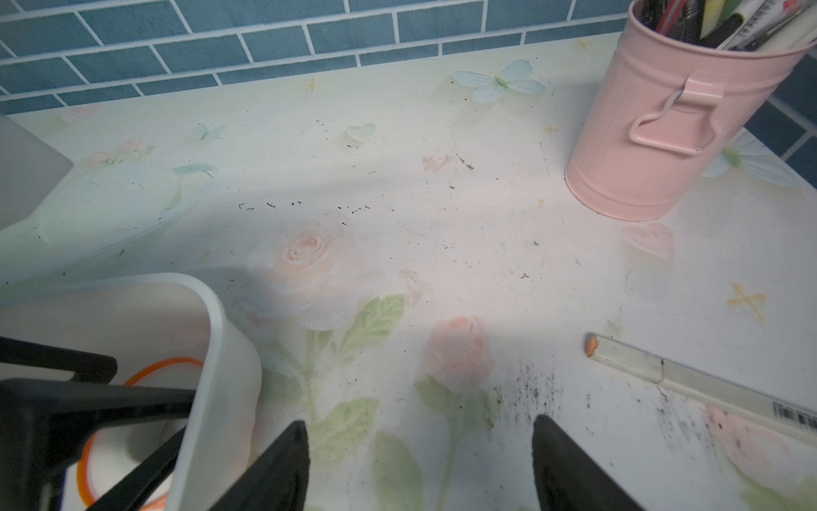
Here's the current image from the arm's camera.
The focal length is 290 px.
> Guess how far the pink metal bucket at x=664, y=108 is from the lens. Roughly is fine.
The photo places the pink metal bucket at x=664, y=108 at a depth of 17 cm.
